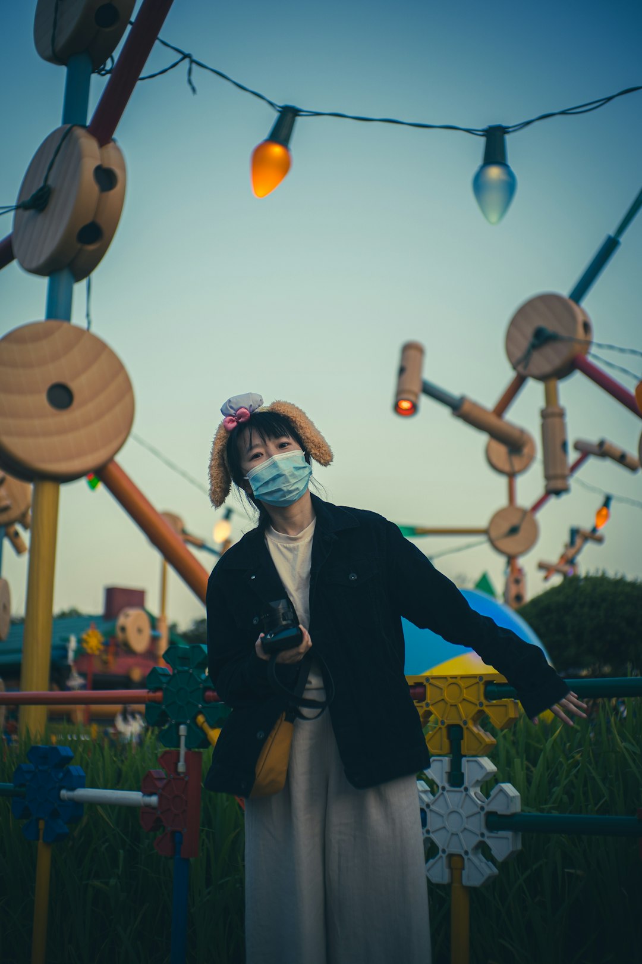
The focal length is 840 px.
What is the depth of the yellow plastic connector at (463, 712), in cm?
224.0
